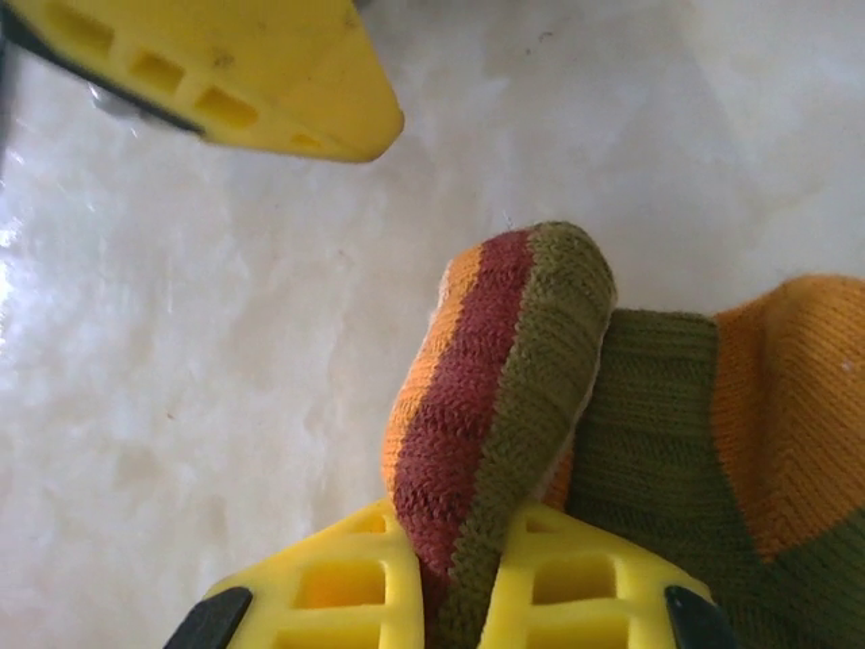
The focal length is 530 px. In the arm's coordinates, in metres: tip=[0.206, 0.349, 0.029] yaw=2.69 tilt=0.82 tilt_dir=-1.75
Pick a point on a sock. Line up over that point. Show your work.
Sock: at (514, 406)
Spot straight below the gripper: (462, 528)
Error right in the image ≈ 0.017 m
Error up in the image ≈ 0.017 m
Image right, in the arm's axes = (cos(yaw), sin(yaw)) = (cos(2.69), sin(2.69)) = (-0.900, 0.436)
Image up, in the arm's axes = (-sin(yaw), cos(yaw)) = (-0.436, -0.900)
Move = error right × image right + error up × image up = 0.017 × (-0.900, 0.436) + 0.017 × (-0.436, -0.900) = (-0.023, -0.008) m
Target = tip + move = (0.206, 0.349) + (-0.023, -0.008) = (0.183, 0.341) m
Distance to move = √((-0.023)² + (-0.008)²) = 0.024 m
Lined up already (within 0.02 m)? 0.024 ≥ 0.02, so no
